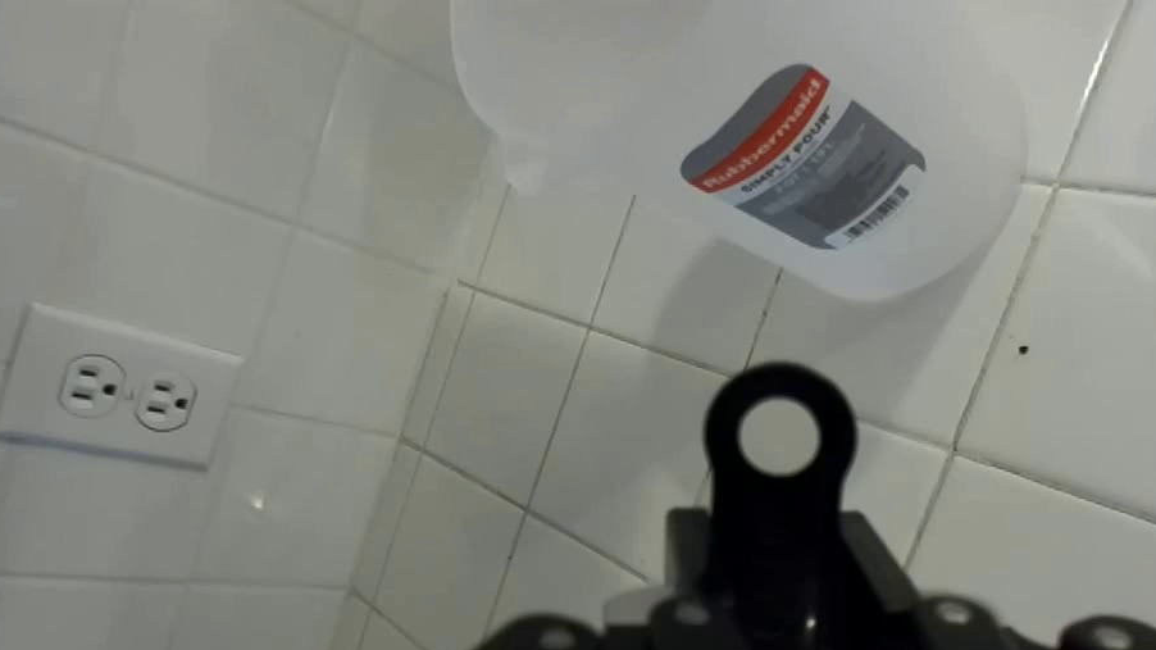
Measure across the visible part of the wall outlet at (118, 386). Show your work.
Real span ≈ 6.9 cm
Opposite edges: (102, 451), (134, 328)
Apparent span = √((134 − 102)² + (451 − 328)²) = 127 px
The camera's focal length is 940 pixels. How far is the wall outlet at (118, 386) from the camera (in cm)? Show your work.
Distance = focal length × real span ÷ apparent span = 940 × 6.9 ÷ 127 = 51.1 cm
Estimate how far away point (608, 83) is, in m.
0.258
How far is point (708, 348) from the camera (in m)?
0.479
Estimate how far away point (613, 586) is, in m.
0.498
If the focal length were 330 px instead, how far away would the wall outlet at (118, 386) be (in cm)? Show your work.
Distance = focal length × real span ÷ apparent span = 330 × 6.9 ÷ 127 = 17.9 cm
